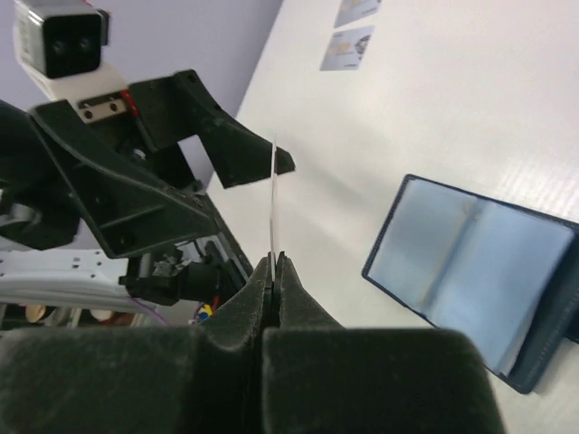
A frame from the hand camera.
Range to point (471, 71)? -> 0.295 m.
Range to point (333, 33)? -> 0.490 m.
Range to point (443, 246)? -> 0.266 m.
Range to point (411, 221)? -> 0.298 m.
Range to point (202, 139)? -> 0.289 m.
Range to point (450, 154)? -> 0.292 m.
